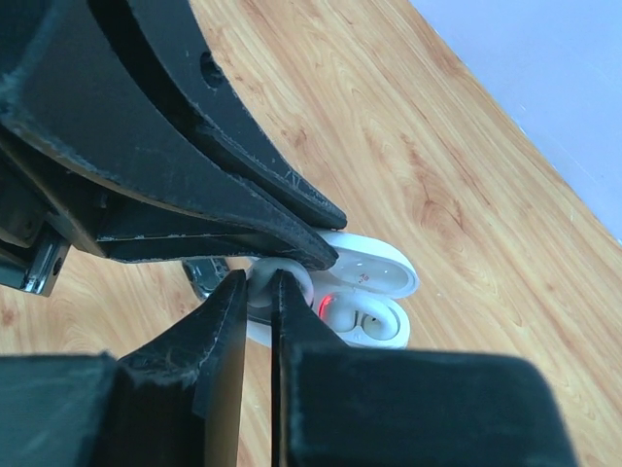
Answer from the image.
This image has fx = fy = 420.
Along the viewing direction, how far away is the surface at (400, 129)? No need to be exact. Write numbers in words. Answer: Twenty inches
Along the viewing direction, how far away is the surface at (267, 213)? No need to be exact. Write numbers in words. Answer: Five inches
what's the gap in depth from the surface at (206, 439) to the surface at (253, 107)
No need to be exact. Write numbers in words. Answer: Seventeen inches
